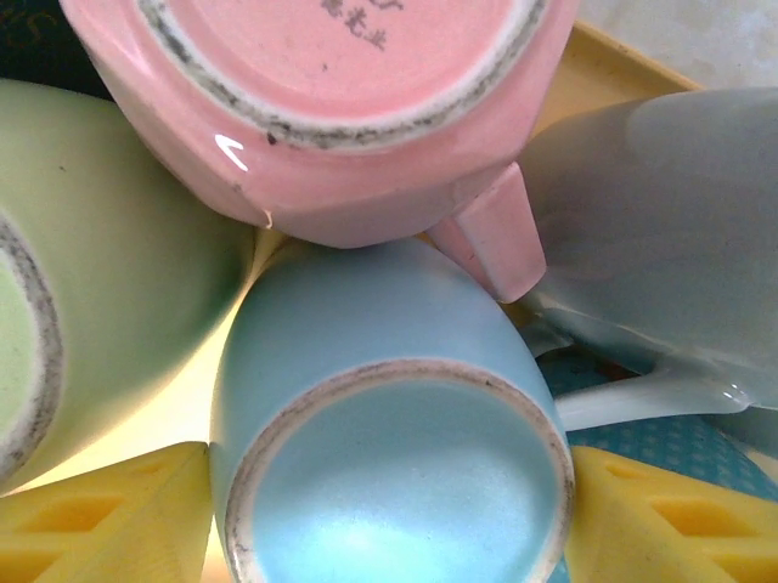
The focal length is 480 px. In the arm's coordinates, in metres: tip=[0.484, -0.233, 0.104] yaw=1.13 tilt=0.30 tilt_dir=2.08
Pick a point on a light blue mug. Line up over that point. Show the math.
Light blue mug: at (389, 486)
Going straight down, the gripper lands at: (385, 469)
Offset right in the image ≈ -0.002 m
Offset up in the image ≈ 0.010 m, after correcting for the viewing angle (in raw pixels, the point is below the landing spot)
Image right, in the arm's axes = (cos(yaw), sin(yaw)) = (cos(1.13), sin(1.13)) = (0.427, 0.904)
Image up, in the arm's axes = (-sin(yaw), cos(yaw)) = (-0.904, 0.427)
Move = offset right · image right + offset up · image up = -0.002 · (0.427, 0.904) + 0.010 · (-0.904, 0.427) = (-0.010, 0.002) m
Target = tip + move = (0.484, -0.233) + (-0.010, 0.002) = (0.474, -0.231) m
Distance to move = √((-0.010)² + 0.002²) = 0.010 m
Already lined up (within 0.02 m)? 0.010 < 0.02, so yes
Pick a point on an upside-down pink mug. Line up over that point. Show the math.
Upside-down pink mug: at (340, 98)
Going straight down, the gripper lands at: (385, 469)
Offset right in the image ≈ -0.010 m
Offset up in the image ≈ 0.064 m
Image right, in the arm's axes = (cos(yaw), sin(yaw)) = (cos(1.13), sin(1.13)) = (0.427, 0.904)
Image up, in the arm's axes = (-sin(yaw), cos(yaw)) = (-0.904, 0.427)
Move = offset right · image right + offset up · image up = -0.010 · (0.427, 0.904) + 0.064 · (-0.904, 0.427) = (-0.062, 0.018) m
Target = tip + move = (0.484, -0.233) + (-0.062, 0.018) = (0.422, -0.215) m
Distance to move = √((-0.062)² + 0.018²) = 0.065 m
Already lined up (within 0.02 m)? 0.065 ≥ 0.02, so no
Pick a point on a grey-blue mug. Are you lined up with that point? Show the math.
Grey-blue mug: at (667, 244)
Going straight down, the gripper lands at: (385, 469)
Offset right in the image ≈ 0.059 m
Offset up in the image ≈ 0.043 m
Image right, in the arm's axes = (cos(yaw), sin(yaw)) = (cos(1.13), sin(1.13)) = (0.427, 0.904)
Image up, in the arm's axes = (-sin(yaw), cos(yaw)) = (-0.904, 0.427)
Move = offset right · image right + offset up · image up = 0.059 · (0.427, 0.904) + 0.043 · (-0.904, 0.427) = (-0.014, 0.072) m
Target = tip + move = (0.484, -0.233) + (-0.014, 0.072) = (0.470, -0.161) m
Distance to move = √((-0.014)² + 0.072²) = 0.073 m
Lined up (within 0.02 m)? 0.073 ≥ 0.02, so no
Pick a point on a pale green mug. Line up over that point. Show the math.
Pale green mug: at (110, 304)
Going straight down, the gripper lands at: (385, 469)
Offset right in the image ≈ -0.043 m
Offset up in the image ≈ 0.037 m
Image right, in the arm's axes = (cos(yaw), sin(yaw)) = (cos(1.13), sin(1.13)) = (0.427, 0.904)
Image up, in the arm's axes = (-sin(yaw), cos(yaw)) = (-0.904, 0.427)
Move = offset right · image right + offset up · image up = -0.043 · (0.427, 0.904) + 0.037 · (-0.904, 0.427) = (-0.052, -0.023) m
Target = tip + move = (0.484, -0.233) + (-0.052, -0.023) = (0.432, -0.256) m
Distance to move = √((-0.052)² + (-0.023)²) = 0.057 m
Already lined up (within 0.02 m)? 0.057 ≥ 0.02, so no
